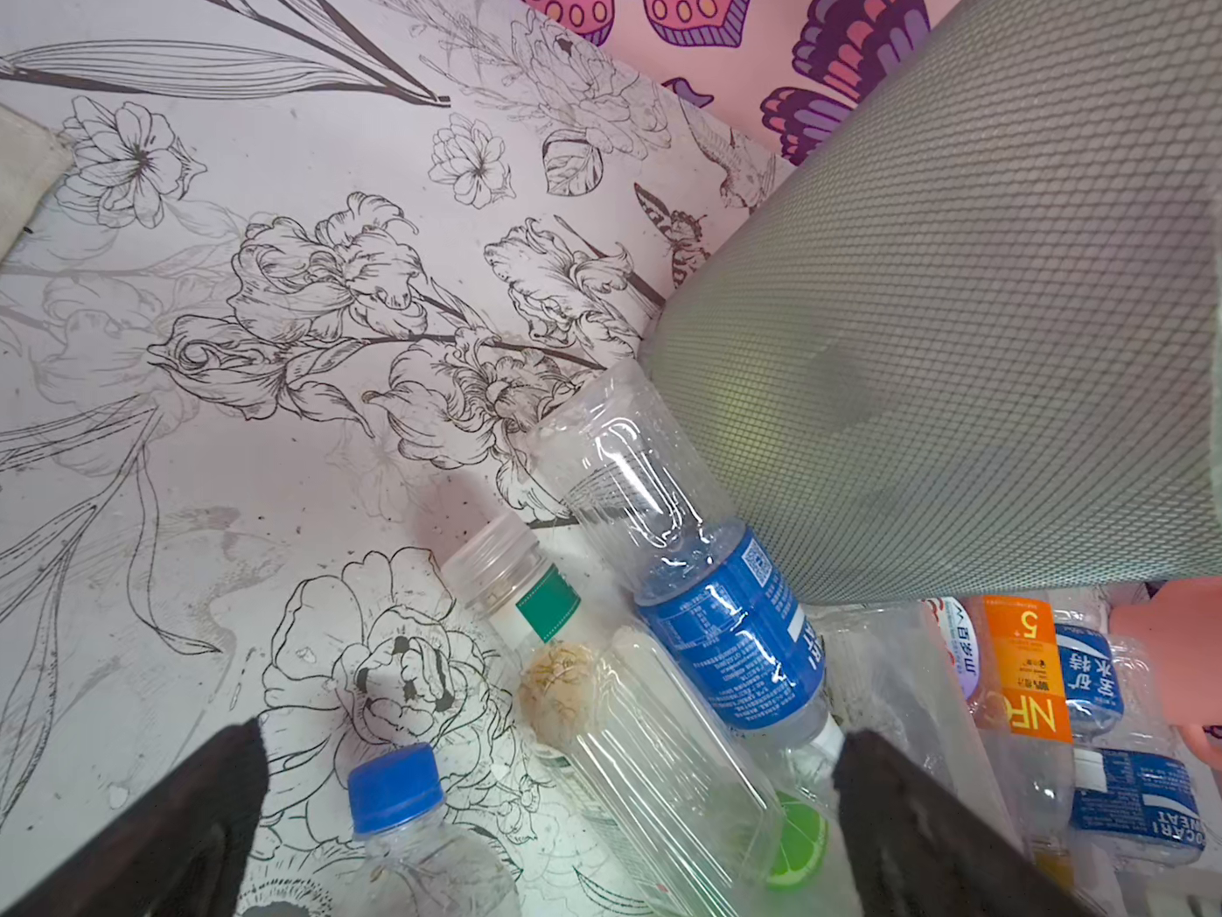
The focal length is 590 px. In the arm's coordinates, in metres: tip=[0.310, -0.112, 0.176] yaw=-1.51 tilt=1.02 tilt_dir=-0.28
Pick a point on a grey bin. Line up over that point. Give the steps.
Grey bin: pixel (967, 322)
Spot straight below the gripper: (349, 751)
Gap right in the image ≈ 0.144 m
Gap up in the image ≈ 0.117 m
Image right, in the arm's axes = (cos(yaw), sin(yaw)) = (cos(-1.51), sin(-1.51)) = (0.061, -0.998)
Image up, in the arm's axes = (-sin(yaw), cos(yaw)) = (0.998, 0.061)
Move = gap right × image right + gap up × image up = 0.144 × (0.061, -0.998) + 0.117 × (0.998, 0.061) = (0.126, -0.137) m
Target = tip + move = (0.310, -0.112) + (0.126, -0.137) = (0.436, -0.249) m
Length of the move = √(0.126² + (-0.137)²) = 0.186 m
Lined up to begin with (within 0.02 m)? 0.186 ≥ 0.02, so no
